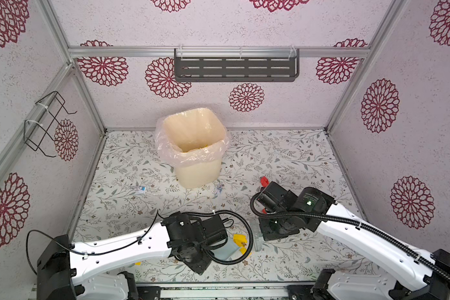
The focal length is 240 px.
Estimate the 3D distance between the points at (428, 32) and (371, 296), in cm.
76.9
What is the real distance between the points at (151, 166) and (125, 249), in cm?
65.2
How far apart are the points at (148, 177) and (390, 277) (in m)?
0.856
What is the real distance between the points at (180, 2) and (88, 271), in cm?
83.5
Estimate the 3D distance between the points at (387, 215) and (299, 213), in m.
0.642
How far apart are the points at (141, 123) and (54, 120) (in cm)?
46.5
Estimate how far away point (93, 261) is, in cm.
42.5
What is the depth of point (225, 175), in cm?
106.3
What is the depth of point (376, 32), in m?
0.891
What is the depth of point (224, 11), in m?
0.847
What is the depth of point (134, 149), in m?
1.161
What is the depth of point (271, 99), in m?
1.157
